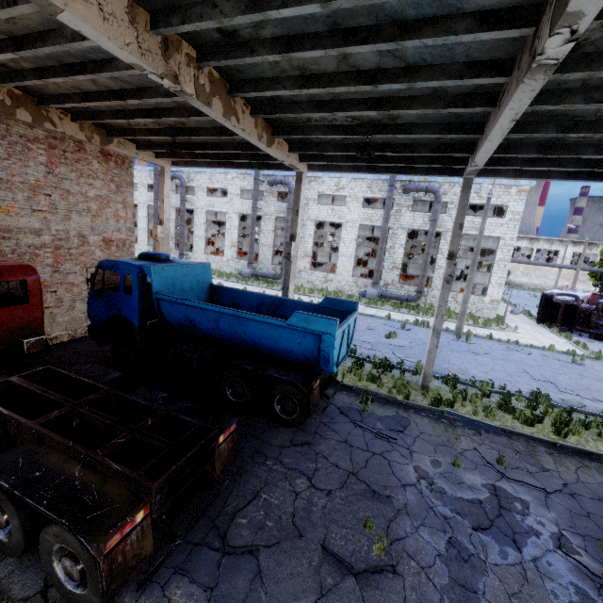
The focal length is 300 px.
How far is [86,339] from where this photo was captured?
491 inches

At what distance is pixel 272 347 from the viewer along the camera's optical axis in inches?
327

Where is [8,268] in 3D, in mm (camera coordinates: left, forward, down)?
(6806, 6992, -776)

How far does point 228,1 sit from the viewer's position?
443 cm

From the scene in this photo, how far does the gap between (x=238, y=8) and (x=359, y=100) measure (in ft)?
11.2

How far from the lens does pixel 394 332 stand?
17.6 metres

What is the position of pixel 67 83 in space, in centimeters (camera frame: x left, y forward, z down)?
(638, 822, -595)

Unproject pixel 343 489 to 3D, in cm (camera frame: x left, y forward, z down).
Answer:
(-89, 639, 399)

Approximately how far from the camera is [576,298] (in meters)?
24.0

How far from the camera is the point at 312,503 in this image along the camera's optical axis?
5.97m

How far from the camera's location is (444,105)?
6379mm

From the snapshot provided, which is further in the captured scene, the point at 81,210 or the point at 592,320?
the point at 592,320

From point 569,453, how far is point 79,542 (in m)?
11.4

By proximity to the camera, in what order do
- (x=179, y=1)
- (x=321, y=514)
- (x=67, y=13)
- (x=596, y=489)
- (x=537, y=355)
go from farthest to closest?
(x=537, y=355), (x=596, y=489), (x=321, y=514), (x=179, y=1), (x=67, y=13)

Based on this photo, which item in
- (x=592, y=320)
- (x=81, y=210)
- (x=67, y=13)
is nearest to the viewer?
(x=67, y=13)

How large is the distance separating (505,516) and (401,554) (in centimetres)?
265

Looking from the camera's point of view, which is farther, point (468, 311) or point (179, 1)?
point (468, 311)

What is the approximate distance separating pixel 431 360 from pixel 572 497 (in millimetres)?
4964

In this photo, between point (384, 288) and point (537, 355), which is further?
point (384, 288)

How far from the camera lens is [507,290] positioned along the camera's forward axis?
5128cm

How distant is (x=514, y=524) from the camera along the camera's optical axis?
6.02 metres

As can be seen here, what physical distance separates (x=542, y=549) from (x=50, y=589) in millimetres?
8040

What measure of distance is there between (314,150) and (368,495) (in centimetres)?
983
